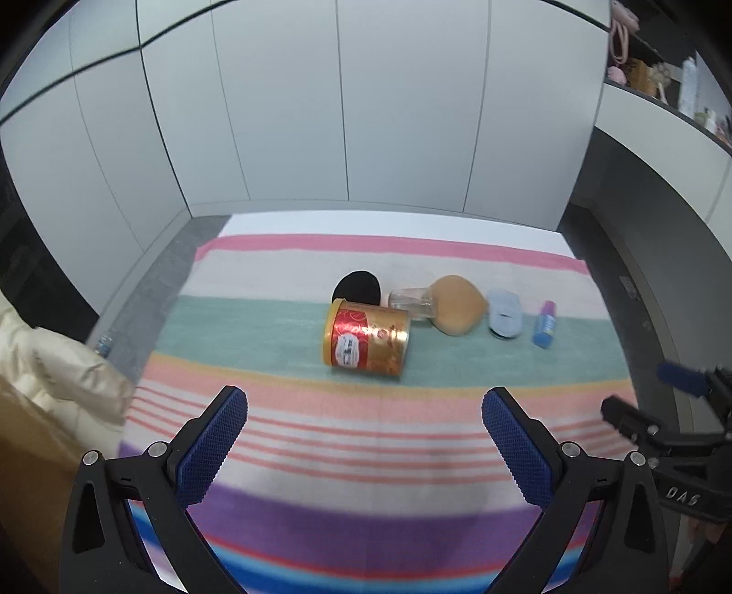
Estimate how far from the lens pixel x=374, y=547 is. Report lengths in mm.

Around 147 mm.

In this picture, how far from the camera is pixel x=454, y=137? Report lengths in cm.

Around 80.2 cm.

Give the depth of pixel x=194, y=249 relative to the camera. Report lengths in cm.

Around 109.1 cm.

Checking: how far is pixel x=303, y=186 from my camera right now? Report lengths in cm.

Around 107.0 cm.

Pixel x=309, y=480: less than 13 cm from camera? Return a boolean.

False

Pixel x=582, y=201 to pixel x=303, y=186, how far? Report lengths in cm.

Around 168.6 cm.

